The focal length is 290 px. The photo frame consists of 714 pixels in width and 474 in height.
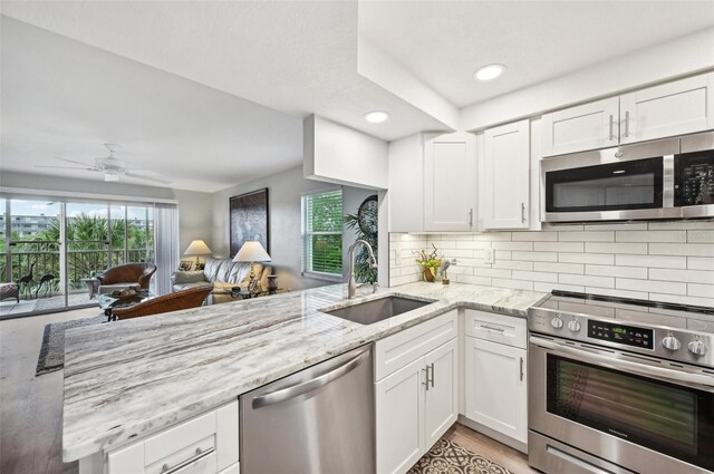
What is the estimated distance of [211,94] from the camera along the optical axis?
7.88 ft

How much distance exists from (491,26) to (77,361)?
7.48 feet

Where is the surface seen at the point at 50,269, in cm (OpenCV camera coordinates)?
(-584, 62, 557)

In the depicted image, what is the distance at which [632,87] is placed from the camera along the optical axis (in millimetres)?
1661

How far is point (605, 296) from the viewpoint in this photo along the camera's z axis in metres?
2.00

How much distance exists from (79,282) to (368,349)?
279 inches

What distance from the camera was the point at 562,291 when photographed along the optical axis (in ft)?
7.06

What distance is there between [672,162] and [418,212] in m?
1.43

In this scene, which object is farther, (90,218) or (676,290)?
(90,218)

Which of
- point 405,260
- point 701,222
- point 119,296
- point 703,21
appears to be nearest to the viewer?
point 703,21

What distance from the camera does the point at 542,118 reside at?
198 centimetres

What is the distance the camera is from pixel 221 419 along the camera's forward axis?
2.91 feet

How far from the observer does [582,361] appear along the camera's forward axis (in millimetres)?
1556

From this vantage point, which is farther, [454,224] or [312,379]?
[454,224]

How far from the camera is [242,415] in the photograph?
36.9 inches

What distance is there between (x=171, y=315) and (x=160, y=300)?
1.15m

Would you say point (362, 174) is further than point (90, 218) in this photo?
No

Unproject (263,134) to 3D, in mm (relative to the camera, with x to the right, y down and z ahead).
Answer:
(-1063, -1171, 3336)

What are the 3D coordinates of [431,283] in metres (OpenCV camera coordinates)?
(0.68, 0.43, 2.66)

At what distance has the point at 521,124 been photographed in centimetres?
206

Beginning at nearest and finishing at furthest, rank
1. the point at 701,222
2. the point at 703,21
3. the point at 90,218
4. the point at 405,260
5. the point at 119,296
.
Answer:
the point at 703,21 → the point at 701,222 → the point at 405,260 → the point at 119,296 → the point at 90,218

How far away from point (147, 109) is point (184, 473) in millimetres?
2953

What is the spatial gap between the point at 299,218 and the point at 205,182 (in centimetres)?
283
